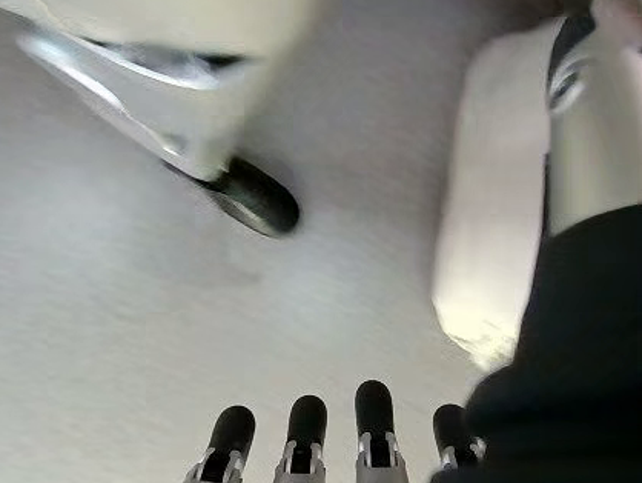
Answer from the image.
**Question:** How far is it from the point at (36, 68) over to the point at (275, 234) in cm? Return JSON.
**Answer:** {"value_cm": 30.0}

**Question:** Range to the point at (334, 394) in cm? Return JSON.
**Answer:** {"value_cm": 55.6}

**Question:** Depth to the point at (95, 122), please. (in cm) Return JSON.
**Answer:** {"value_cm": 52.9}

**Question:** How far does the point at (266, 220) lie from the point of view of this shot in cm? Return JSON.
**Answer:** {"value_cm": 53.4}

